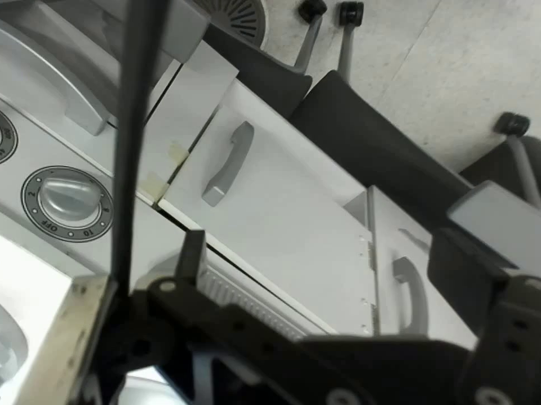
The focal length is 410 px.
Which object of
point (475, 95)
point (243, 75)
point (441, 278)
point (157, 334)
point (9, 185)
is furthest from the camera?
point (475, 95)

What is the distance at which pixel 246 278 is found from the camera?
0.318m

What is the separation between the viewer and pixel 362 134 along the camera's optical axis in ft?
1.934

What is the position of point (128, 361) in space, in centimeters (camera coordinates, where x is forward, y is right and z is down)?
(9.9, -3.5, 3.9)

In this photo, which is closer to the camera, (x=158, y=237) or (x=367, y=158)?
(x=158, y=237)

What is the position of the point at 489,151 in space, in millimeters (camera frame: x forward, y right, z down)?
(1071, 547, -128)

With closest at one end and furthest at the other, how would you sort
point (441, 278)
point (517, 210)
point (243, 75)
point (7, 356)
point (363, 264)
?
point (441, 278) → point (7, 356) → point (517, 210) → point (363, 264) → point (243, 75)

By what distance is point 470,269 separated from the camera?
0.134 m

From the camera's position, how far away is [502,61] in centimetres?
95.1

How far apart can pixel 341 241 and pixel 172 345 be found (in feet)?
1.231

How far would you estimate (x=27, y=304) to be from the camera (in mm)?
242

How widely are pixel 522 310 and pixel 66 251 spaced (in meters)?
0.218

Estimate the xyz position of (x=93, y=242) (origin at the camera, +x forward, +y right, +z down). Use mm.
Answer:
(245, -108, 24)

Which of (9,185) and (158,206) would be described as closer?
(9,185)

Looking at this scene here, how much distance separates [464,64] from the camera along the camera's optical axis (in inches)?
38.10

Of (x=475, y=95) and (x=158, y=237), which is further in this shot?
(x=475, y=95)

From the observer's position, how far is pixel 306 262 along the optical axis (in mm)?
391

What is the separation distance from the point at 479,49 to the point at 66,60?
2.899ft

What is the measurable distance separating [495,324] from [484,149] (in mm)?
1114

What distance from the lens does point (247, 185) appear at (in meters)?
0.417

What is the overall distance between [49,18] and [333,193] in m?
0.407

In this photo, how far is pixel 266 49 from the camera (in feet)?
3.365

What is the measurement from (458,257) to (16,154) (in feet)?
0.811
